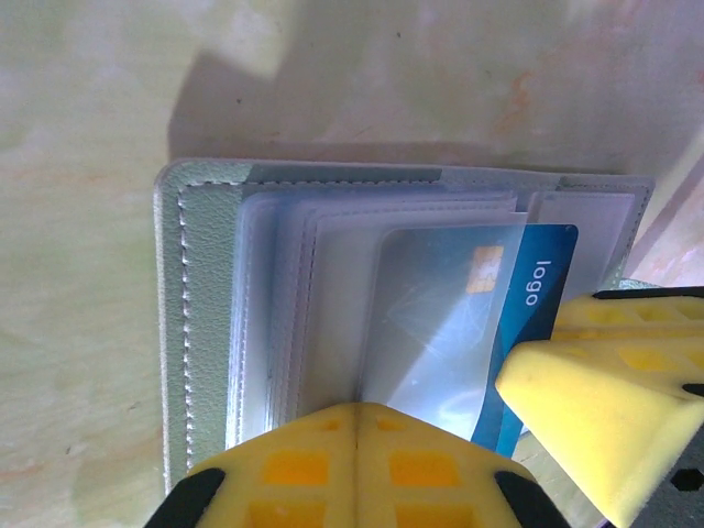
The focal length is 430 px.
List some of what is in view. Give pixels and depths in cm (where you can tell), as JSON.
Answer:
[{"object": "clear sleeves", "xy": [331, 286]}, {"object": "open card holder", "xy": [210, 331], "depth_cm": 7.2}]

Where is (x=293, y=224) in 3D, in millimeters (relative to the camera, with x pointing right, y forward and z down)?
(-9, 68, -6)

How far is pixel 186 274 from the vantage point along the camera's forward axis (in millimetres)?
67

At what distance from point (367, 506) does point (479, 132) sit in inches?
3.17

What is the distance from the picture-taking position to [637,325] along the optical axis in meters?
0.113

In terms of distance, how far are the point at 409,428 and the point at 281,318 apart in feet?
0.100

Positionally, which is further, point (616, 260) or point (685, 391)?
point (616, 260)

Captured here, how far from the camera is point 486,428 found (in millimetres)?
128

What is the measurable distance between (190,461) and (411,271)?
57 mm

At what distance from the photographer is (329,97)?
0.248ft

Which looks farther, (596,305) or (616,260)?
(616,260)

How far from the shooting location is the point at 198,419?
79mm

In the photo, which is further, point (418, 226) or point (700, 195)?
point (700, 195)

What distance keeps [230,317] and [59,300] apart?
0.025 m

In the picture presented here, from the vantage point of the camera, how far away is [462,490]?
0.196 ft

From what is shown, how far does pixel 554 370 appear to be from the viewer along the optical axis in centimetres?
10.2

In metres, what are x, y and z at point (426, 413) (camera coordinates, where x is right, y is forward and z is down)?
(0.019, 0.109, 0.038)

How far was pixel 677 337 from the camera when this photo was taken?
105 mm
